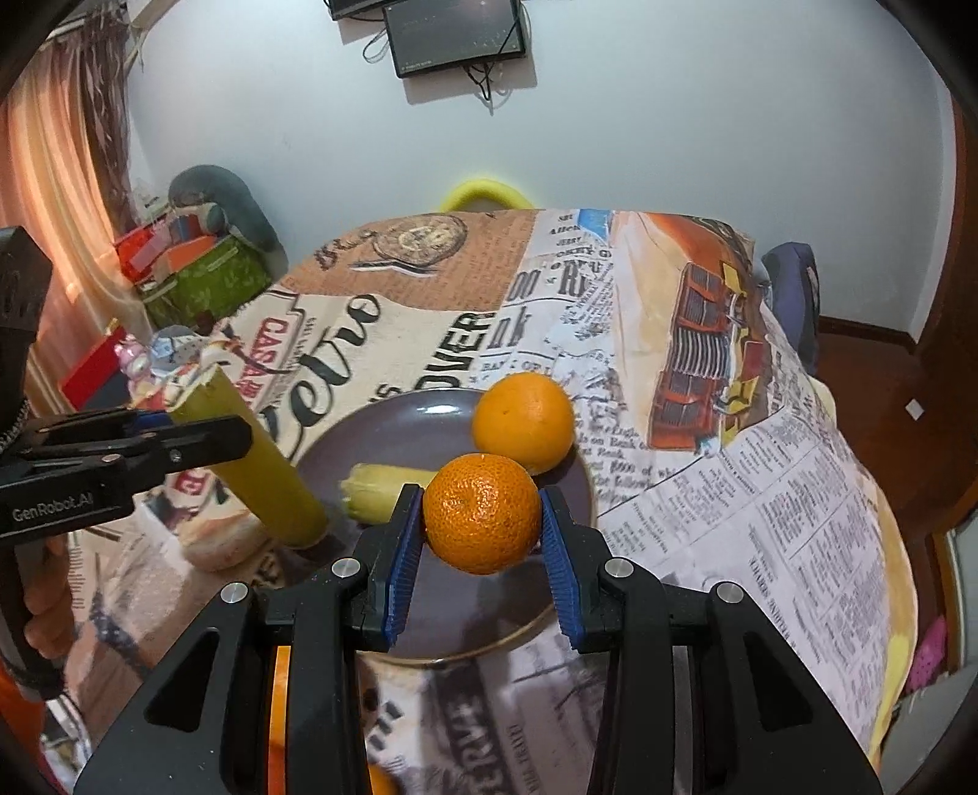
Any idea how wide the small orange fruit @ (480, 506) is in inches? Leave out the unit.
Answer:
1.3
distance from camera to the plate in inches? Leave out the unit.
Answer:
6.7
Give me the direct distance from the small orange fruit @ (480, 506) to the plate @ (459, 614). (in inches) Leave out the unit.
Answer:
4.2
